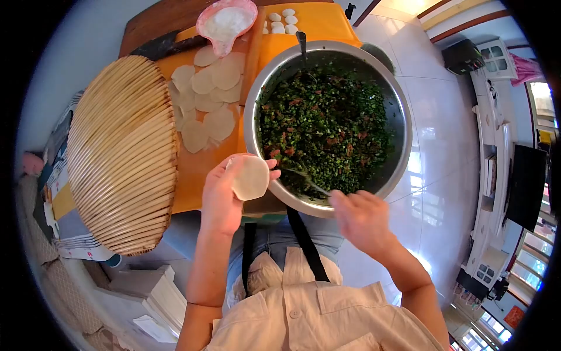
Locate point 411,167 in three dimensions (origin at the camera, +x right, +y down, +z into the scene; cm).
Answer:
(419.3, -25.1, 509.5)

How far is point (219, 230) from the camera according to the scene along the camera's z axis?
0.707ft

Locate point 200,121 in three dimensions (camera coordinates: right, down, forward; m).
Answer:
(-0.204, -0.124, 0.366)

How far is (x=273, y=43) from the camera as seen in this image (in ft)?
1.105

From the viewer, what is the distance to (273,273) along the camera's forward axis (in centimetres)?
32.6

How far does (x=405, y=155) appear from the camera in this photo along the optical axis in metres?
0.323

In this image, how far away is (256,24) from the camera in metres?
0.309

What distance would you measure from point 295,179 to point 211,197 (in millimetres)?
169

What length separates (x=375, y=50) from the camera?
24.81 inches

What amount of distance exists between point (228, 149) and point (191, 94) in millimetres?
169

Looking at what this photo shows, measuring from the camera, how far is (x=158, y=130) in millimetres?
233

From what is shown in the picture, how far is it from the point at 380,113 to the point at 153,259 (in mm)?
1276

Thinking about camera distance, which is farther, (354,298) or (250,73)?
(250,73)

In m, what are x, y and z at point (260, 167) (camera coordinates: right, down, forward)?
(-0.039, -0.010, 0.243)

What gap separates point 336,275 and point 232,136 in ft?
1.312

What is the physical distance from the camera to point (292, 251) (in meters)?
0.375

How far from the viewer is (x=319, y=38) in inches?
13.77

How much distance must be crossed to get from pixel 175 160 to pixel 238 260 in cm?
29.2

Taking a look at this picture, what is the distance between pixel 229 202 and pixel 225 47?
0.324 meters
